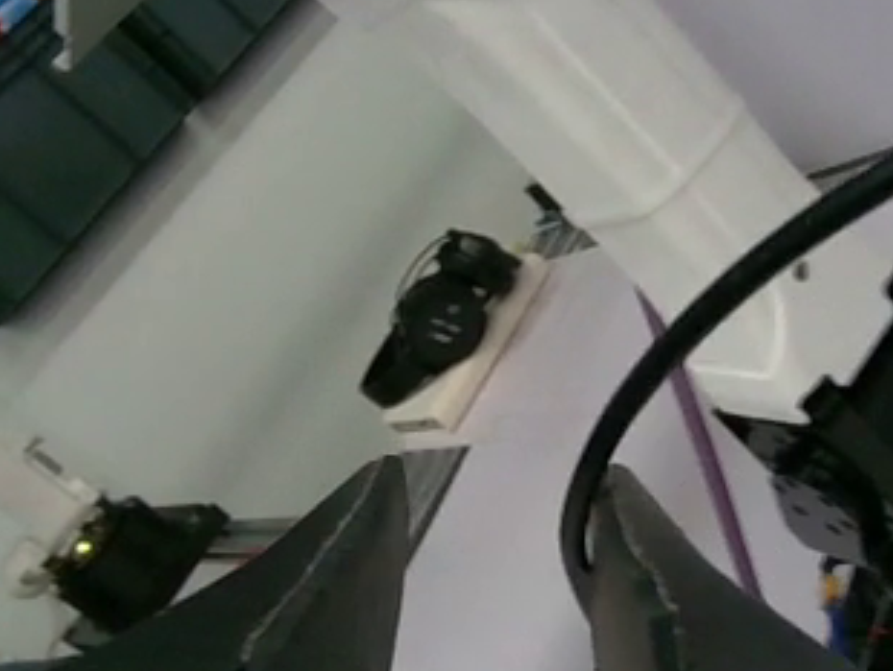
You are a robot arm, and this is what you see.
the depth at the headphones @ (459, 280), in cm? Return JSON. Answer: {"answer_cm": 88.4}
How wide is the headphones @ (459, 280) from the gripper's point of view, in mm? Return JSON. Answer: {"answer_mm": 74}
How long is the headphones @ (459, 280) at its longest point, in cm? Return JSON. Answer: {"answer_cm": 15.8}
